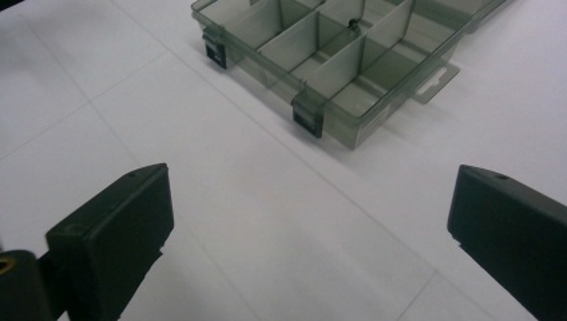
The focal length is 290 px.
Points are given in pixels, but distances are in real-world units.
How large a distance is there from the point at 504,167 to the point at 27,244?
0.340 meters

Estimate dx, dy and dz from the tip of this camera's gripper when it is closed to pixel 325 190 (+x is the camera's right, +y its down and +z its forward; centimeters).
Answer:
(2.1, 1.2, 9.0)

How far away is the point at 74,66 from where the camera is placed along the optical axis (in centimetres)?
30.4

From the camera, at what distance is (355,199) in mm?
196

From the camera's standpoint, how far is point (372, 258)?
17.7 centimetres

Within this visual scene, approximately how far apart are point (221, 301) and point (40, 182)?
184 mm

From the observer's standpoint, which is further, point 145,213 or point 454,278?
point 454,278

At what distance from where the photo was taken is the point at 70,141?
253 mm

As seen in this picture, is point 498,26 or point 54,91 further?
point 54,91

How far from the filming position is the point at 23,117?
0.275 m

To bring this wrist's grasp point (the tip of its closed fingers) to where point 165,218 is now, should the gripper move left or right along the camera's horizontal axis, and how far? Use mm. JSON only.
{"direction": "left", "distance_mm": 44}

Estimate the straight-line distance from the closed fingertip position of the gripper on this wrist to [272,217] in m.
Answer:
0.092

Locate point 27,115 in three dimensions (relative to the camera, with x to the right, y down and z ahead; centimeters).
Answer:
(-24.3, -4.3, 27.5)

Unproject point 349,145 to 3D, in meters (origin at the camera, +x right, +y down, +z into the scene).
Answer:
(0.048, -0.012, 0.208)

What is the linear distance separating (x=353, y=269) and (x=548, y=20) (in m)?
0.283

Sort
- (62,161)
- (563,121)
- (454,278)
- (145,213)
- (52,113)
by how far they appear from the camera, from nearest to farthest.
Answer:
1. (145,213)
2. (454,278)
3. (563,121)
4. (62,161)
5. (52,113)

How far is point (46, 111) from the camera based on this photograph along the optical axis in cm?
27.5

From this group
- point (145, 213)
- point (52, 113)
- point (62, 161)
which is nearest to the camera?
point (145, 213)

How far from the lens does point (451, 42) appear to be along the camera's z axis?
204 mm

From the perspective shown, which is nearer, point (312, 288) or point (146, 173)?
point (146, 173)

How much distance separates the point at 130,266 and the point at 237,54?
0.211m

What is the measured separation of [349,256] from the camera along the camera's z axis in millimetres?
179

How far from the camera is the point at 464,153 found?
0.203 m

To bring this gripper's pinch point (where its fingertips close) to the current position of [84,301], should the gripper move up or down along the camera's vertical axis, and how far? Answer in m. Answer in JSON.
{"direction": "down", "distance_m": 0.021}

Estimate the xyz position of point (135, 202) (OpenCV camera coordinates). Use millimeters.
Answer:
(-37, 10, 73)

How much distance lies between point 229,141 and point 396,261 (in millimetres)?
147

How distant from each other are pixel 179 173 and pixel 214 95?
0.258 ft
